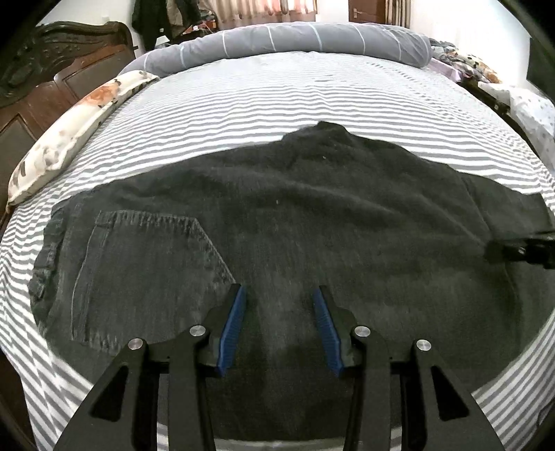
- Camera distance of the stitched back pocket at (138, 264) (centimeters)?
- 13.1 cm
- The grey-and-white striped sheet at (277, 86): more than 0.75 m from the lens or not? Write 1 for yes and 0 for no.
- 0
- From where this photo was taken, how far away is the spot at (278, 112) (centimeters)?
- 25.5 cm
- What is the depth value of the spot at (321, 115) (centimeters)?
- 24.5 cm
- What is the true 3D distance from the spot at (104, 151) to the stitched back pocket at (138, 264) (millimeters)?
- 306 mm
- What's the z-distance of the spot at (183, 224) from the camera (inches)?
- 5.7 in
